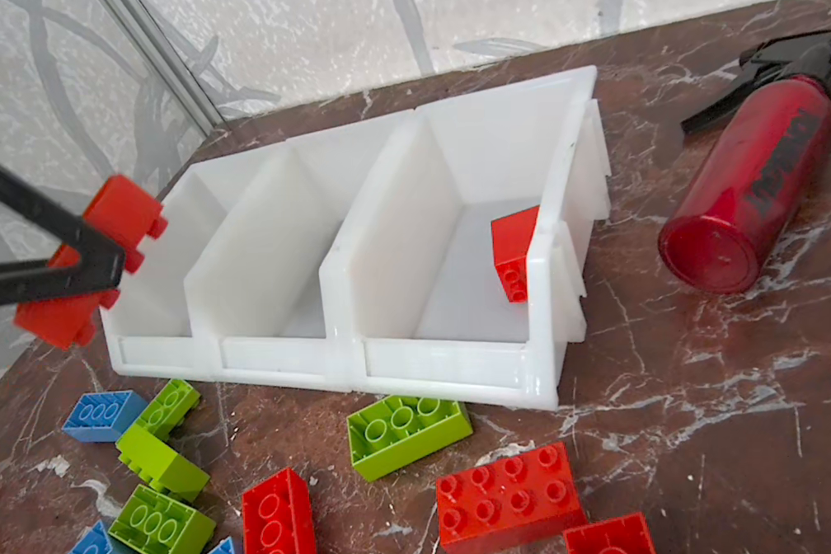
If the green brick located at [159, 526] were pushed straight away from the red lego located at [510, 502], which way would it move from the camera's view, left or right?
Left.
Should I advise someone starting from the green brick located at [159, 526] to search to the left in the image for the red lego located at [510, 502]?
No.
